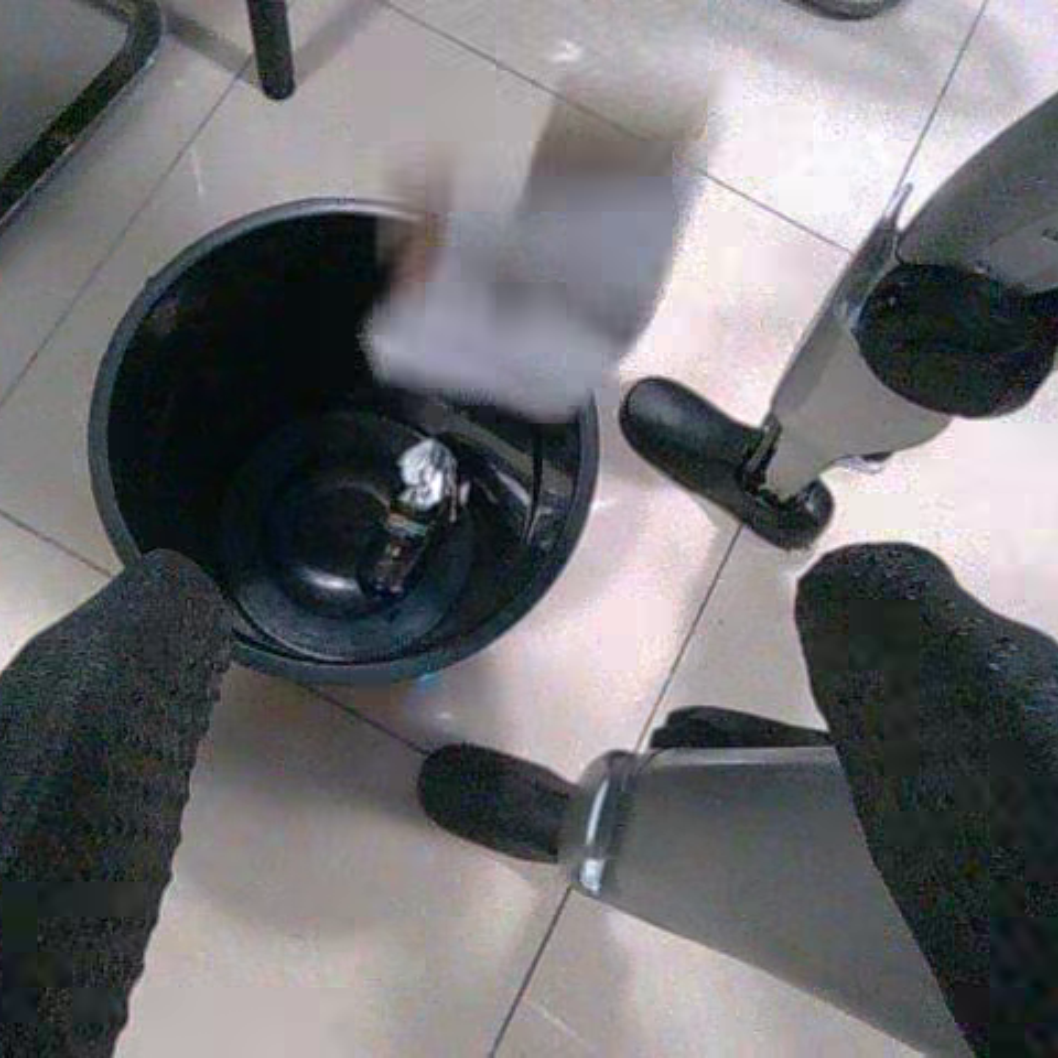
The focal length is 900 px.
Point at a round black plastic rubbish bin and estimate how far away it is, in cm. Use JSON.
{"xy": [305, 474], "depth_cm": 70.8}
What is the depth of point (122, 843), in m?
0.072
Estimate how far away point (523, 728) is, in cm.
68.2
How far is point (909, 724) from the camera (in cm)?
8.0
